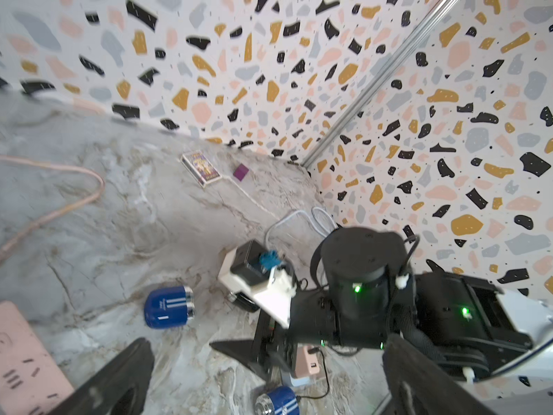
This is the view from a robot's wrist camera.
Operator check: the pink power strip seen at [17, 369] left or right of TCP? Left
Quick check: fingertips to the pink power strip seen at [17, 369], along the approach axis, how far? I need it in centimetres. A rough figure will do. Approx. 8 cm
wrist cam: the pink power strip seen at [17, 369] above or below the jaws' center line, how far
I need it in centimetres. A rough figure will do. Down 14 cm
